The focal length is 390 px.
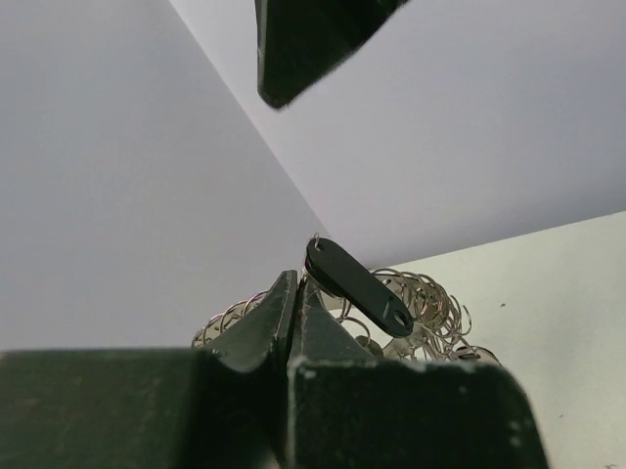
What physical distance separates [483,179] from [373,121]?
0.24m

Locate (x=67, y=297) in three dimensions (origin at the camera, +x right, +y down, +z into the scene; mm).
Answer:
(-392, 95, 614)

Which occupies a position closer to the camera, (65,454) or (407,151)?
(65,454)

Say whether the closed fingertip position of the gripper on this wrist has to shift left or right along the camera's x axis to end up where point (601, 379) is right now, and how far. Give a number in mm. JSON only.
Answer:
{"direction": "right", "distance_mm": 301}

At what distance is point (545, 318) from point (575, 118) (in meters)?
0.33

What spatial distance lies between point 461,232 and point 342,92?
1.266 feet

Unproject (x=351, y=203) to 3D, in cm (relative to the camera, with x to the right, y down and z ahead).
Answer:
(9.9, -8.6, 94.5)

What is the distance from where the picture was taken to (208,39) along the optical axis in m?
0.88

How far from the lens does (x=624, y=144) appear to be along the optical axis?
1.910 feet

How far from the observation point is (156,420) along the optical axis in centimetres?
3.0

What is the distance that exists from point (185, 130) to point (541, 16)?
67.0cm

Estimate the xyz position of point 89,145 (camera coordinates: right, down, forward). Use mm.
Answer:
(-399, -169, 687)

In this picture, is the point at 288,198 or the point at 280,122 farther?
the point at 288,198

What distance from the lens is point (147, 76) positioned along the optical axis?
792 millimetres

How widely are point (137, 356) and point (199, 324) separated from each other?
0.76 metres

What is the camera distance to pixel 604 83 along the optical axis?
55.4cm

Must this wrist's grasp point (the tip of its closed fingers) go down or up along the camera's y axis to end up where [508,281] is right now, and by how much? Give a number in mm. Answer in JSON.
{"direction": "down", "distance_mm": 51}

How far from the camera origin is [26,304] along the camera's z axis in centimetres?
57.7

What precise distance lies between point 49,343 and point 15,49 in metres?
0.49

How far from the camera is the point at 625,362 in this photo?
0.39 meters

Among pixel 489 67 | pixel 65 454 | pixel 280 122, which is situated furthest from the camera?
pixel 280 122

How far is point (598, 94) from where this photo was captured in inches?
22.25

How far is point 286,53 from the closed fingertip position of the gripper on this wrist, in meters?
0.10

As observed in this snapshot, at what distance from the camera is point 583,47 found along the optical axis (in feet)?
1.78

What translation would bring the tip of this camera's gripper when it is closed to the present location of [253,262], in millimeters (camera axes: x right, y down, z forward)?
(-123, 35, 716)

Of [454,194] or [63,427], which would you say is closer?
[63,427]

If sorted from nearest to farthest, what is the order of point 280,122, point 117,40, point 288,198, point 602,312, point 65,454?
point 65,454
point 602,312
point 117,40
point 280,122
point 288,198
